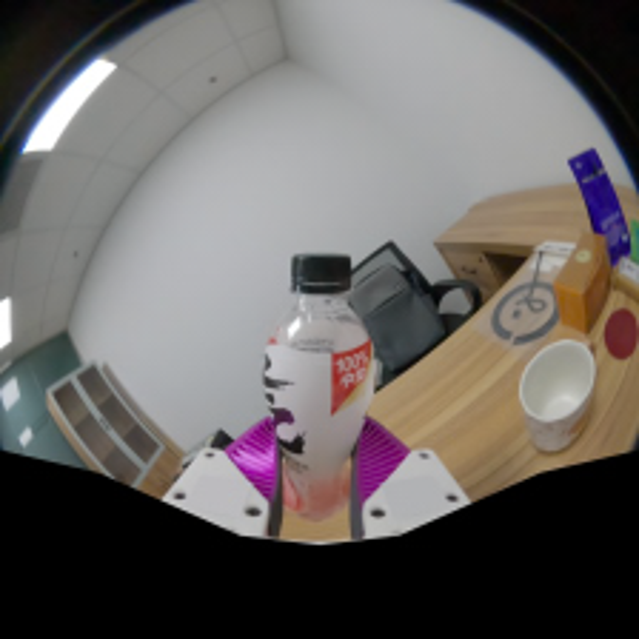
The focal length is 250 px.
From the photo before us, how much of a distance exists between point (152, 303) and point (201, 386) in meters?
0.767

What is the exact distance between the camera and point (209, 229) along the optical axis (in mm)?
1499

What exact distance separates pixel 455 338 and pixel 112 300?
2.449 meters

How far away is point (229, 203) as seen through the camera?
145.5cm

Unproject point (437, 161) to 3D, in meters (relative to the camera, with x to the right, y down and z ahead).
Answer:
(0.722, -0.964, 1.170)

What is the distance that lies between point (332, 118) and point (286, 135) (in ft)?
1.108

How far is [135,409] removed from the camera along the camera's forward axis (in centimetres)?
180.2

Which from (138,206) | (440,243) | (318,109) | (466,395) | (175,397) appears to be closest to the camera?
(466,395)

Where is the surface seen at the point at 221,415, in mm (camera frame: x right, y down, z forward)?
(-816, 795, 1838)

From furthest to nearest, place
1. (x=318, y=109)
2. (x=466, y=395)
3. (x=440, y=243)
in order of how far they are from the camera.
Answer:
(x=318, y=109) → (x=440, y=243) → (x=466, y=395)

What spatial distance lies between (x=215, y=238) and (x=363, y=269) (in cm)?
101.4

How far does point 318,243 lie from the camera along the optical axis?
59.33 inches

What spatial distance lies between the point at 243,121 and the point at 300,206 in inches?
33.32

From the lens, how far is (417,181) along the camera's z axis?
53.78 inches

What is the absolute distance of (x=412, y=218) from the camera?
1.434 metres

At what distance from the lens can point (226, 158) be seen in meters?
1.370

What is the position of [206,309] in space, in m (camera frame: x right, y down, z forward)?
(-0.798, -0.065, 1.636)

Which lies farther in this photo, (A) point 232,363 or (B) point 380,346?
(A) point 232,363

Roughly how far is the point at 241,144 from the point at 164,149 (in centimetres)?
72.4

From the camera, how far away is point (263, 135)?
52.18 inches

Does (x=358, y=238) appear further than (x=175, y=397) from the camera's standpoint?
No

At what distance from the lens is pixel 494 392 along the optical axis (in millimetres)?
275
